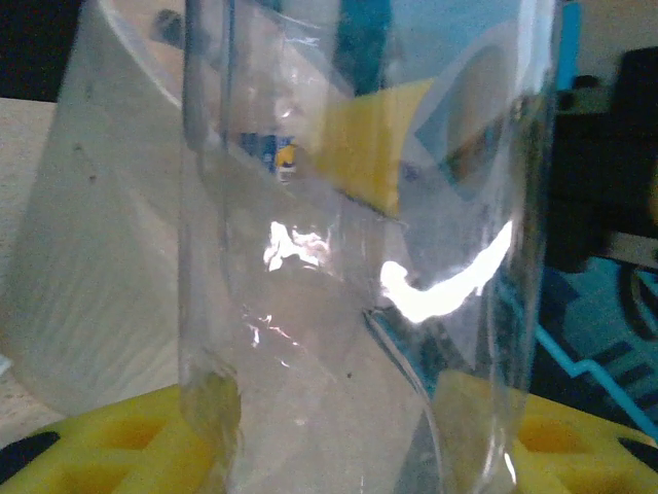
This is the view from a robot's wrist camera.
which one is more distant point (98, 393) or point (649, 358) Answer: point (649, 358)
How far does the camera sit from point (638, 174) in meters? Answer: 0.118
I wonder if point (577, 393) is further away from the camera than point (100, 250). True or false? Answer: True.
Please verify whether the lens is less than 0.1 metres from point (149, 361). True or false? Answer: False.
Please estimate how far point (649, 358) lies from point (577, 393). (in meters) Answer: 0.116
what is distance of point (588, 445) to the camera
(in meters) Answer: 0.060
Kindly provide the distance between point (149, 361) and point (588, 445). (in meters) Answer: 0.271
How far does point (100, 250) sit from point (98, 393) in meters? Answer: 0.148
